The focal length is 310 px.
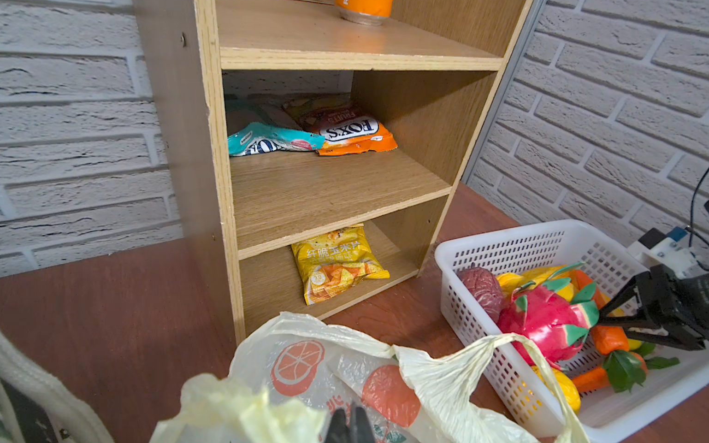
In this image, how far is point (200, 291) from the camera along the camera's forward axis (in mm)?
445

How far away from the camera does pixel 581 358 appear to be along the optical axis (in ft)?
1.516

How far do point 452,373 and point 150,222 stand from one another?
0.508m

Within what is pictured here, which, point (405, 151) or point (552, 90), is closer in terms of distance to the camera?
point (405, 151)

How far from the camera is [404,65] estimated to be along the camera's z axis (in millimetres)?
276

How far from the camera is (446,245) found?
0.450 m

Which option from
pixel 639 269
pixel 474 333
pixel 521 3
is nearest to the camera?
pixel 521 3

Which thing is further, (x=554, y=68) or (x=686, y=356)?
(x=554, y=68)

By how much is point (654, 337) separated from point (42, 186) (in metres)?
0.831

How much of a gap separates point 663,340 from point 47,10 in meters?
0.805

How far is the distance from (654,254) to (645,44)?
0.358m

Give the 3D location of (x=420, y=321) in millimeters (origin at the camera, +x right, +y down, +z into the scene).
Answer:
(100, 146, 468)

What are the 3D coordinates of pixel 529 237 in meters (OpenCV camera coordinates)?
(0.297, 0.028, 0.530)

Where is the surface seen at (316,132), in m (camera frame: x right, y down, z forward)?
(-0.055, -0.119, 0.462)

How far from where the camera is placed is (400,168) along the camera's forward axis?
458mm

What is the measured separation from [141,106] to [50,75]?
0.288 ft

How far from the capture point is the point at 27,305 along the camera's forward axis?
385mm

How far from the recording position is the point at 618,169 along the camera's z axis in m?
0.615

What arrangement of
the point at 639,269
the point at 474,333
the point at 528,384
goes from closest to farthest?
the point at 528,384
the point at 474,333
the point at 639,269

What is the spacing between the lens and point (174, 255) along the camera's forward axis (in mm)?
489

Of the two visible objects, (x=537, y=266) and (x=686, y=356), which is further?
(x=537, y=266)

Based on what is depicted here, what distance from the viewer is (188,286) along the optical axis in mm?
447

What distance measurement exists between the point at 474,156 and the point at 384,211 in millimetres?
605
